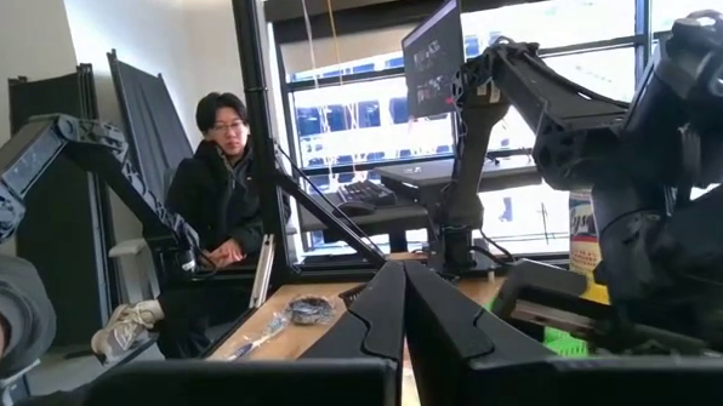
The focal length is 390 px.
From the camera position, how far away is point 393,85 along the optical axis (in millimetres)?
3396

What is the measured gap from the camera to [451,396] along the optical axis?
0.06 m

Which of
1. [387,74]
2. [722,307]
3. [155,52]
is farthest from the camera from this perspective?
[387,74]

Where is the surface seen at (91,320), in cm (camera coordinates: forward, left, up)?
(242.0, 164.7, -71.8)

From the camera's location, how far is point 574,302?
195mm

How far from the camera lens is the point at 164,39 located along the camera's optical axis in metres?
2.99

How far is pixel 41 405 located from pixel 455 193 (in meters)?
0.84

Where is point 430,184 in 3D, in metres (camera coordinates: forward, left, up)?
(1.049, -0.183, 0.048)

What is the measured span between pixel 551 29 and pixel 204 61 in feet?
9.41

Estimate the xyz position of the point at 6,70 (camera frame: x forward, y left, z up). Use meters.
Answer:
(2.511, 2.213, 0.824)

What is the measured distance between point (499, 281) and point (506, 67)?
16.00 inches

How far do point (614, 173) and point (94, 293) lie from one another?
2.88 metres

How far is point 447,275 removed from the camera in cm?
71.3

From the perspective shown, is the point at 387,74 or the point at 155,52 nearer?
the point at 155,52

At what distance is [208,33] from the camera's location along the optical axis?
3.25 m

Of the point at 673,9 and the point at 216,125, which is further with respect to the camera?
the point at 673,9

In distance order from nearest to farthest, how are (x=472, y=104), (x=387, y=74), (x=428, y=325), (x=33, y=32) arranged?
(x=428, y=325) < (x=472, y=104) < (x=33, y=32) < (x=387, y=74)

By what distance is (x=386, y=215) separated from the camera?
1.09 m

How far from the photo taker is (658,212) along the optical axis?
0.711 ft

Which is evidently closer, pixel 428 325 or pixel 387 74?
pixel 428 325

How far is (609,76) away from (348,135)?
2.23 metres

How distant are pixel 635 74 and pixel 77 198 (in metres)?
4.21

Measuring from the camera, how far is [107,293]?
8.039ft
